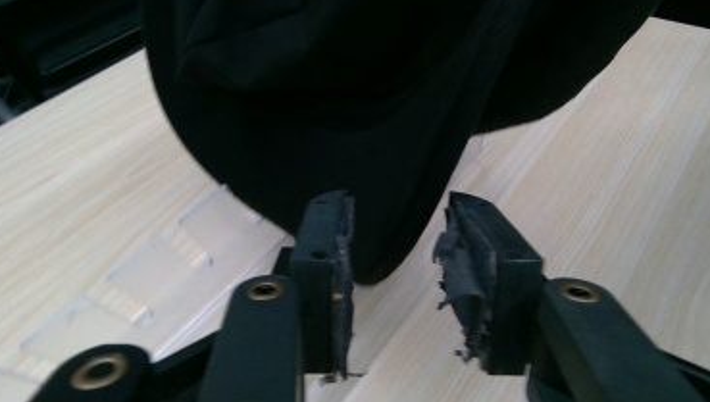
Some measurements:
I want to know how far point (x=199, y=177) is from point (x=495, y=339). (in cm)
28.3 centimeters.

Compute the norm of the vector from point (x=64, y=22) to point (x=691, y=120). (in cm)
112.9 centimeters.

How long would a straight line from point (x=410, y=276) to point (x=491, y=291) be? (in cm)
16.7 centimeters.

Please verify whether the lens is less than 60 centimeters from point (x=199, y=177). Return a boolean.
True

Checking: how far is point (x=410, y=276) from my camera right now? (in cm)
24.3 centimeters.

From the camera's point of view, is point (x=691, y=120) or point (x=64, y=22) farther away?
Point (x=64, y=22).

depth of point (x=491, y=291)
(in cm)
7.8 centimeters.

